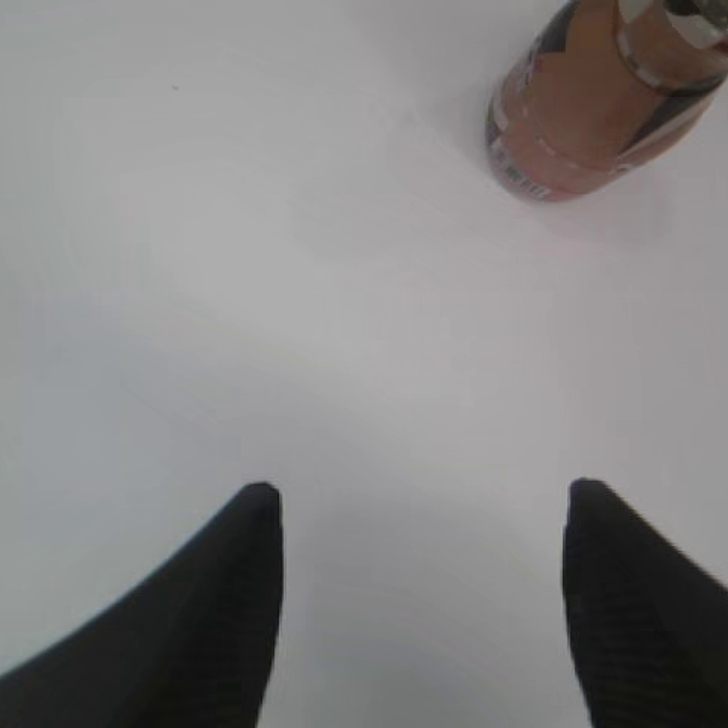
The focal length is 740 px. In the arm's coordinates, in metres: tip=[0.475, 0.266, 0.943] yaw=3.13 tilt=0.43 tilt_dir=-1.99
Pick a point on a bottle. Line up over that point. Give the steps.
Bottle: pixel (618, 76)
Where the gripper would land: (340, 430)
Error right in the image ≈ 0.068 m
Error up in the image ≈ 0.107 m
Image right, in the arm's axes = (cos(yaw), sin(yaw)) = (cos(3.13), sin(3.13)) = (-1.000, 0.012)
Image up, in the arm's axes = (-sin(yaw), cos(yaw)) = (-0.012, -1.000)
Move = error right · image right + error up · image up = 0.068 · (-1.000, 0.012) + 0.107 · (-0.012, -1.000) = (-0.069, -0.106) m
New position = tip + move = (0.475, 0.266) + (-0.069, -0.106) = (0.406, 0.160) m
Length of the move = √((-0.069)² + (-0.106)²) = 0.126 m
Already lined up (within 0.02 m)? 0.126 ≥ 0.02, so no
